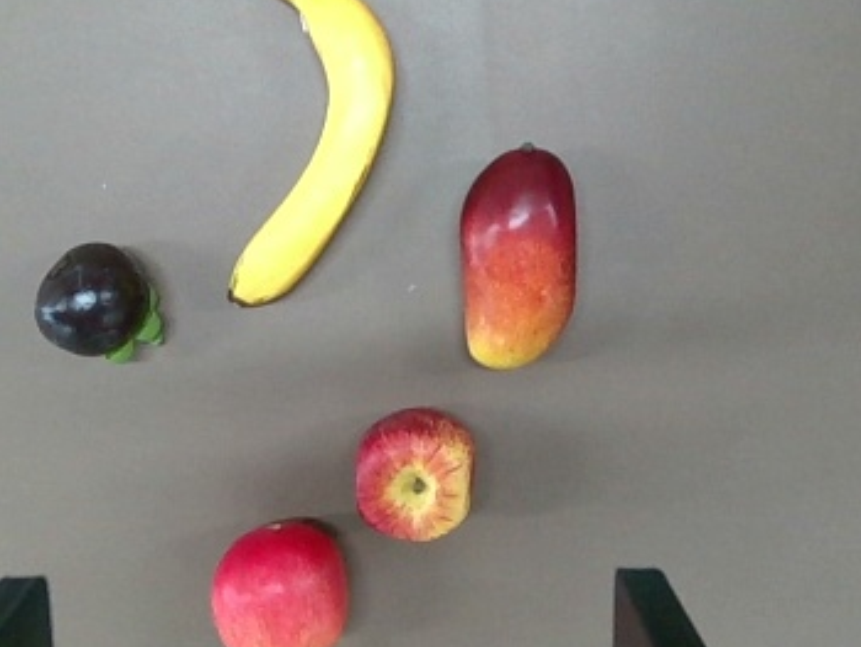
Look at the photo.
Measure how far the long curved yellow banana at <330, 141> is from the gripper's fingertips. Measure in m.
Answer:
0.380 m
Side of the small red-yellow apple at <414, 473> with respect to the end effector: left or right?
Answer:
right
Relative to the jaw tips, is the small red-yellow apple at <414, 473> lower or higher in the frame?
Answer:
higher
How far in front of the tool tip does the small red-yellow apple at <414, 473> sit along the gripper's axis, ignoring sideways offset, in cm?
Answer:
33.8 cm
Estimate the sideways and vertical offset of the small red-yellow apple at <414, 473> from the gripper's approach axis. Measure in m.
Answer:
right by 0.018 m, then down by 0.095 m
